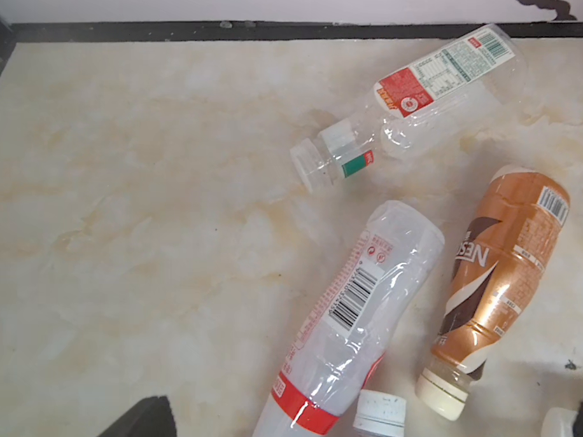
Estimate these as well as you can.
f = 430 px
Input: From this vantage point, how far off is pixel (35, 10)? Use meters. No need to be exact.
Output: 0.52m.
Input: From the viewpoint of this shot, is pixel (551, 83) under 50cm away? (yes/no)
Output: Yes.
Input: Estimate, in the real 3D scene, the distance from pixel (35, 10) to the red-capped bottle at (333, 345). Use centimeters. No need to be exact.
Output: 49cm.
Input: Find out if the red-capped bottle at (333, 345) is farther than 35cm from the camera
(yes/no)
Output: No.
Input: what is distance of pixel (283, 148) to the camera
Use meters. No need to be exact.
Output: 0.39m.
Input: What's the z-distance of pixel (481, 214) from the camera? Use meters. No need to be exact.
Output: 0.28m.
